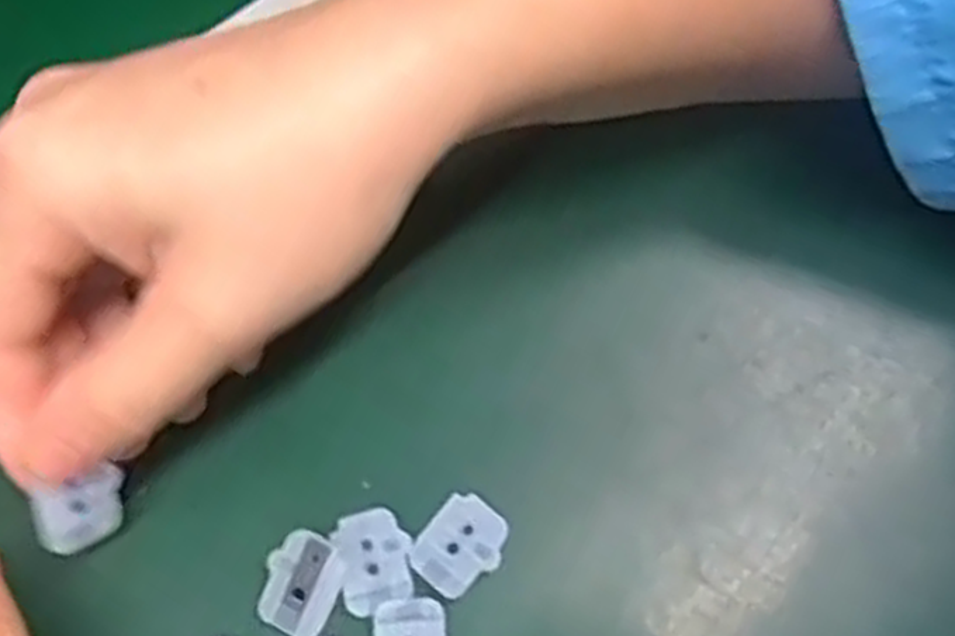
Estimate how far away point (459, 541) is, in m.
0.255
